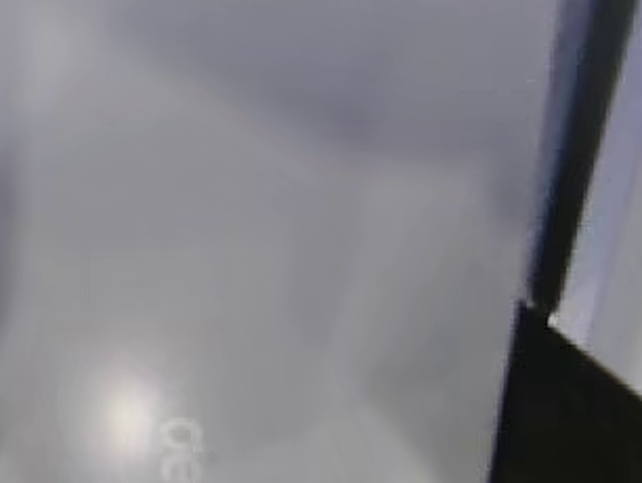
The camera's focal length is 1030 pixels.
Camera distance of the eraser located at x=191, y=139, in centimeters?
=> Roughly 8.9 cm from the viewpoint.
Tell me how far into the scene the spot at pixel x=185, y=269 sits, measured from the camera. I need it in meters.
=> About 0.095 m from the camera.
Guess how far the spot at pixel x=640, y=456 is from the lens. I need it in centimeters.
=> It's roughly 8.8 cm from the lens.
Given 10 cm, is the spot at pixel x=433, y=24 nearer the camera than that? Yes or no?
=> Yes
